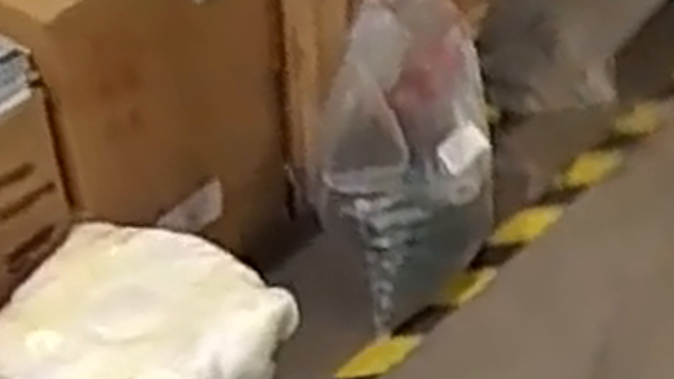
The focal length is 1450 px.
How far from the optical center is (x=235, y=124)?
192.1cm

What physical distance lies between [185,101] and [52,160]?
10.98 inches

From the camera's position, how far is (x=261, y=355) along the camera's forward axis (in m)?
1.516

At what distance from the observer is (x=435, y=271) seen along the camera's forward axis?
1939mm

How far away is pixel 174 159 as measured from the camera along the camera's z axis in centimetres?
194.1

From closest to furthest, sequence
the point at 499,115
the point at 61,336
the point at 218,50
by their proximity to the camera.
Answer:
the point at 61,336 → the point at 218,50 → the point at 499,115

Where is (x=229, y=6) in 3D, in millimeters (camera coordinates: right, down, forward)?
(-129, -220, 1741)

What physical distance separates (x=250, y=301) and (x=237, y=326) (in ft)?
0.107

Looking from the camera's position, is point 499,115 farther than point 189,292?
Yes

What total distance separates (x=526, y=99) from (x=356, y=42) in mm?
588

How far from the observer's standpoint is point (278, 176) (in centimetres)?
201.3

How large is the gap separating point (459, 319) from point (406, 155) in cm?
27.2

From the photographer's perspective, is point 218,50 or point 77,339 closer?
point 77,339

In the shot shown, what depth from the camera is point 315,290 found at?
192.6 cm

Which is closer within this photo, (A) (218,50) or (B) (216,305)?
(B) (216,305)

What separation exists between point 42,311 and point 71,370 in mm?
78

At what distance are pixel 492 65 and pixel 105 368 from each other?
102.8 centimetres

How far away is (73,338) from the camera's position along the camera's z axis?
1.492 metres

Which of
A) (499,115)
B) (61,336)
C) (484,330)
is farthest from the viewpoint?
(499,115)

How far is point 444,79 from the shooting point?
6.406 feet

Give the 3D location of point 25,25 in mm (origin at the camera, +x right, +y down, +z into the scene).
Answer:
(-336, -177, 1578)

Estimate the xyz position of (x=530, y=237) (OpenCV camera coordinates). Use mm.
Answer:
(284, 70, 2115)

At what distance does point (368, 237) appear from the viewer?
6.358 feet
